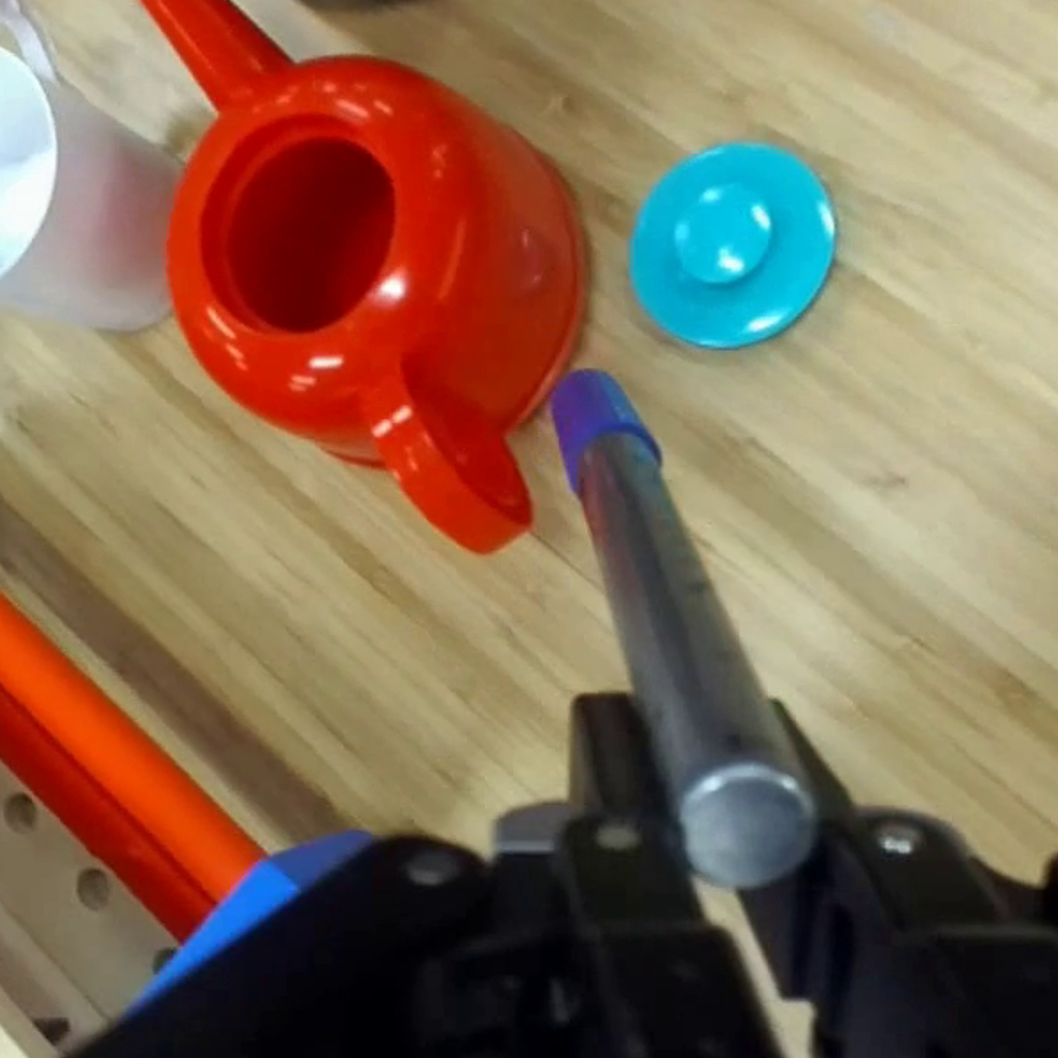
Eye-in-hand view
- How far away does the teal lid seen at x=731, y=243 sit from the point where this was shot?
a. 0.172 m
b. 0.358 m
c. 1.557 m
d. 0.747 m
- b
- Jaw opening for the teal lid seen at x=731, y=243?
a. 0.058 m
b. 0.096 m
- a
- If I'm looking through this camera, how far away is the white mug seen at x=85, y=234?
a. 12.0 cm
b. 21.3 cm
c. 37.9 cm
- c
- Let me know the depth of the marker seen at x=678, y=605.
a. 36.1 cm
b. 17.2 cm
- b
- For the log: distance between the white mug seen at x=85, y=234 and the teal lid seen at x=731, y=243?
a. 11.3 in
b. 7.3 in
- b
